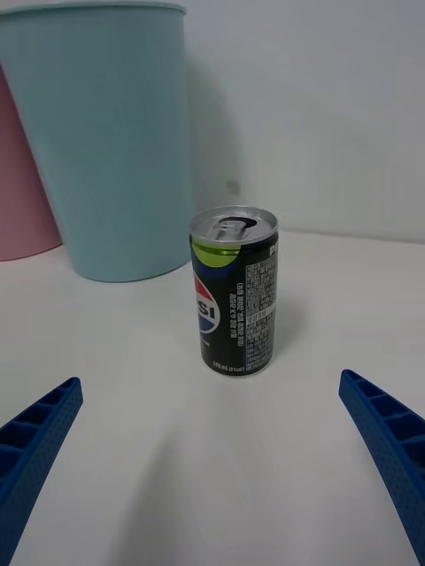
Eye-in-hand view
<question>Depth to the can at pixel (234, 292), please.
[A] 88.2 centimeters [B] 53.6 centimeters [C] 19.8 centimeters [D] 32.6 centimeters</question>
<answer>[C]</answer>
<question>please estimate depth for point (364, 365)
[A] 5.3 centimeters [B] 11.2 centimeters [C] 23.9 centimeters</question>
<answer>[C]</answer>
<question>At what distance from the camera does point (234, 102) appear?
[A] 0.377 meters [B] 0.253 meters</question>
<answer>[A]</answer>
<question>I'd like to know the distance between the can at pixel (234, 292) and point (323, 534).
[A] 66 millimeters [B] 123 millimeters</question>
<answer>[B]</answer>
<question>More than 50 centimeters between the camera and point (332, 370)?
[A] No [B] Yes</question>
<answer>[A]</answer>
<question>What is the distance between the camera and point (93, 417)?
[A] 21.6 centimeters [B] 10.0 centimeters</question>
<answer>[A]</answer>
